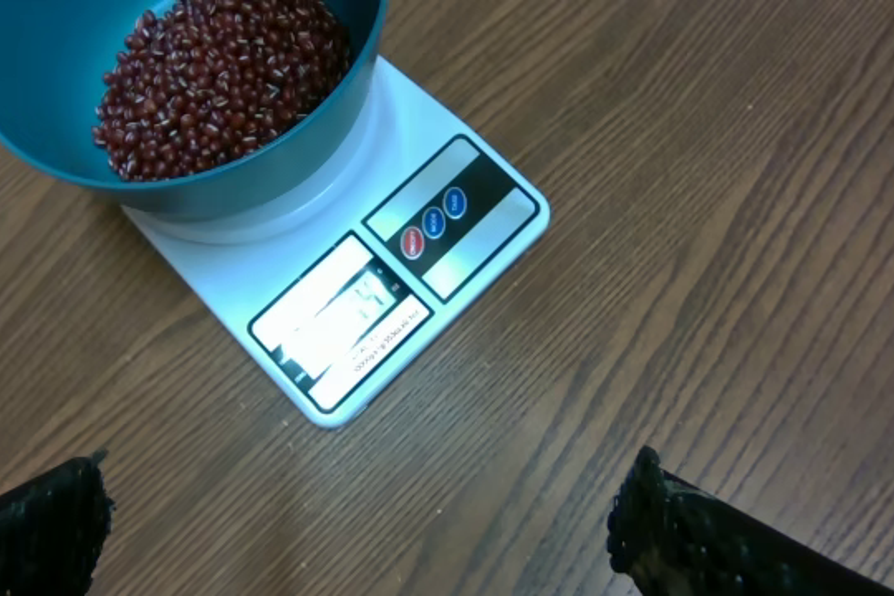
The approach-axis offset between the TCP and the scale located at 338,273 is 15.9 cm.
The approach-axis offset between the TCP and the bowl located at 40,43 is 18.8 cm.
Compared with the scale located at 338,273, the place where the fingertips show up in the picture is lower.
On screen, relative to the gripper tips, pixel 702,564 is lower.
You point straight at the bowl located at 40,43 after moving 14.5 cm to the left and 7.0 cm up.
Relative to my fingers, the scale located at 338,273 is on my left.
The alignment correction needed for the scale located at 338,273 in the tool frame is 1.5 cm to the left and 2.7 cm down.
